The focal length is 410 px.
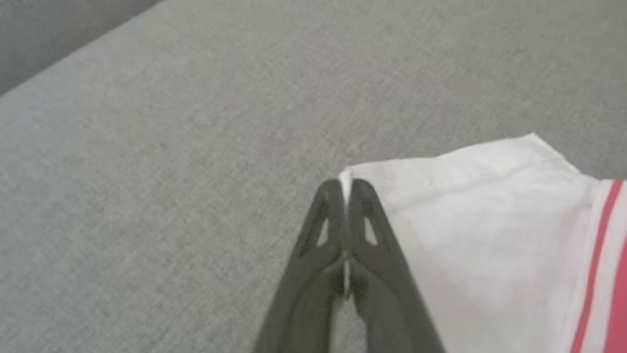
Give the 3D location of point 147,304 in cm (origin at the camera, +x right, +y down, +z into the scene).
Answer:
(-5.9, 4.6, 15.4)

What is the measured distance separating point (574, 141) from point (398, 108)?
0.299 ft

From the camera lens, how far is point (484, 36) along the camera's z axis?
0.234 m

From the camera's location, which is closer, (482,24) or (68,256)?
(68,256)

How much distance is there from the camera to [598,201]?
16.7 cm

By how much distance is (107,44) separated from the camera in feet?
0.792

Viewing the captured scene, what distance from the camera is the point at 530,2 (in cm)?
25.6

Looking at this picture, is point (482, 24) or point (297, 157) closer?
point (297, 157)

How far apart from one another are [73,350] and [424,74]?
193 millimetres

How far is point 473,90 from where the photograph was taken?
211mm

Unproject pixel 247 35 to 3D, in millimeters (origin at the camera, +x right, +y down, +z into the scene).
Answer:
(-37, -79, 233)

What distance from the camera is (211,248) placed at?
166 mm

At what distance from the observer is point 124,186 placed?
180mm

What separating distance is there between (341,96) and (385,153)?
0.040 meters

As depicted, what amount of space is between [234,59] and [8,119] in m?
0.114

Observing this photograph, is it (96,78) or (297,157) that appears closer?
(297,157)

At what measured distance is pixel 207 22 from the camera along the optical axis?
0.796ft
